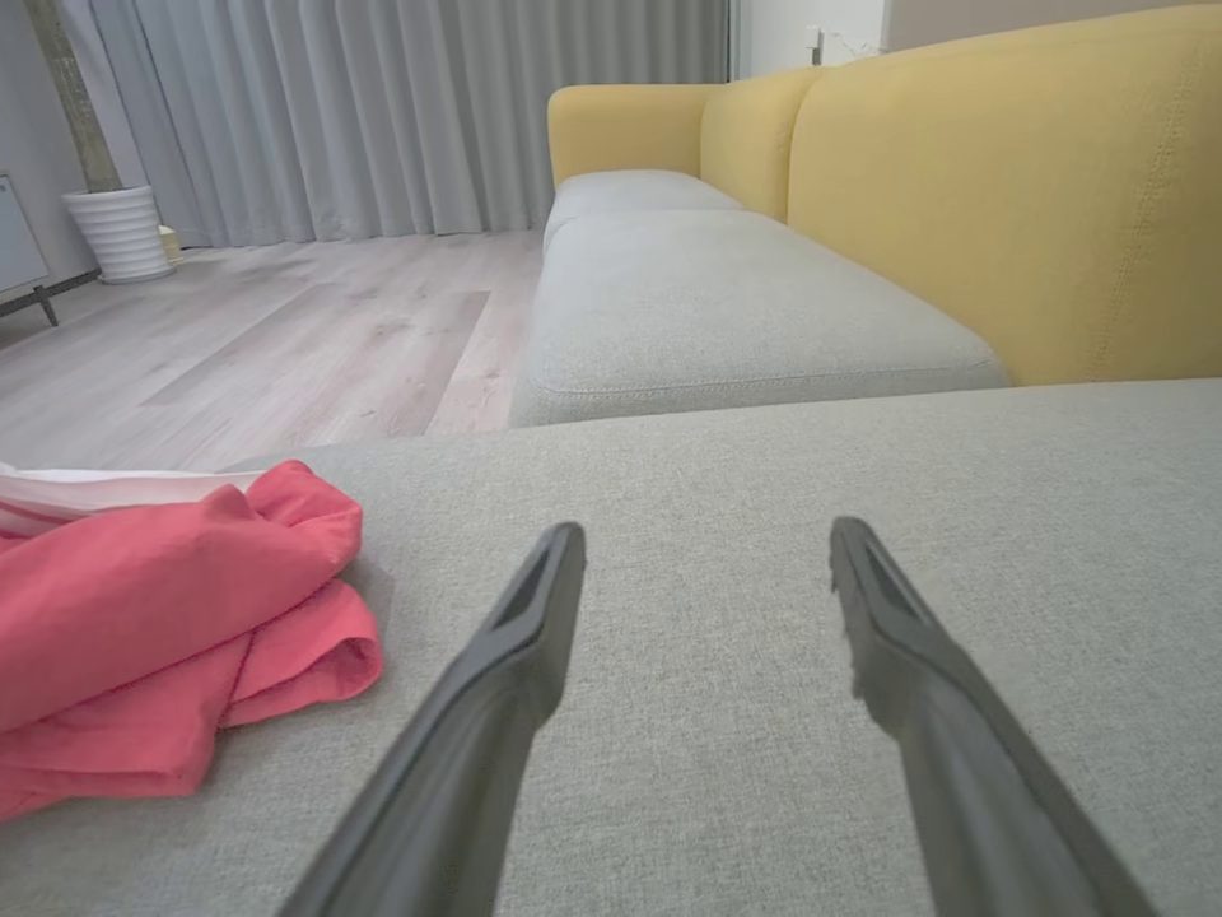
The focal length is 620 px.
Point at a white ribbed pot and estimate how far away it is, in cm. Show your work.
Pixel: (120, 232)
Endpoints: (88, 243), (160, 220)
Span in the image = √((160 - 88)² + (243 - 220)²) = 76 px
True span ≈ 29.3 cm
Depth = focal length · true span / span in the image = 620 · 29.3 / 76 = 239.0 cm
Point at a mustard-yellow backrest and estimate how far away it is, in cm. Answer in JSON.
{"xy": [1085, 191], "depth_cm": 63.1}
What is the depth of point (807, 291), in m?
0.802
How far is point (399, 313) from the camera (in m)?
2.076
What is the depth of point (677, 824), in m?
0.198
